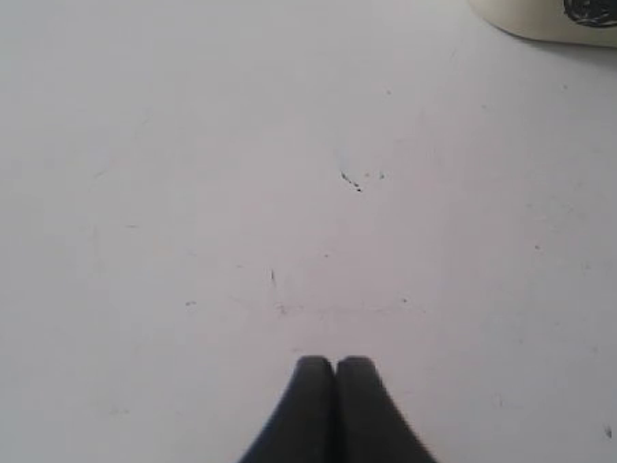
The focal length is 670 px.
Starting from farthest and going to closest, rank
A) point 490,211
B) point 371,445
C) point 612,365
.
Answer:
point 490,211, point 612,365, point 371,445

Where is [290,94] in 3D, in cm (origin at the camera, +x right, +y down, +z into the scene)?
(-1.0, -7.1, 34.9)

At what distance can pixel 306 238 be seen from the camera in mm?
284

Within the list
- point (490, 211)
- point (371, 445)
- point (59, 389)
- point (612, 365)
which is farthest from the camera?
point (490, 211)

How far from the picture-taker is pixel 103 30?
0.362m

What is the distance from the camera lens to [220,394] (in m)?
0.229

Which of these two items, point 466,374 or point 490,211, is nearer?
point 466,374

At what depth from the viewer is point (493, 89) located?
38.2 cm

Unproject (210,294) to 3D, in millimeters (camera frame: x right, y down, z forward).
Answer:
(-37, 24, 257)

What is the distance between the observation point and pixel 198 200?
0.951 feet

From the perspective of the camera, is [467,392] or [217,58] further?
[217,58]

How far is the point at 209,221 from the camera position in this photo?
0.924 ft

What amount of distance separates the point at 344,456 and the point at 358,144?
25.3cm

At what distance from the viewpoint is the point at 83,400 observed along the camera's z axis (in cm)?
22.0

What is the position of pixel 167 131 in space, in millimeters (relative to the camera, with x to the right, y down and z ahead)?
(-66, -47, 316)

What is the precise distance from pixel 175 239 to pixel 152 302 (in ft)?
0.106

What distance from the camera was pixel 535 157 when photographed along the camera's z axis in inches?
13.60

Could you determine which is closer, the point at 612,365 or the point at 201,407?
the point at 201,407

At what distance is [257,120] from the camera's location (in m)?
0.331

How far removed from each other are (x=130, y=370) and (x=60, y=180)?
0.098 metres

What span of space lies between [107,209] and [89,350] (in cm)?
6.7

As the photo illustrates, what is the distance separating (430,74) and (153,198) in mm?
182

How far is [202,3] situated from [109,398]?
25.5 cm
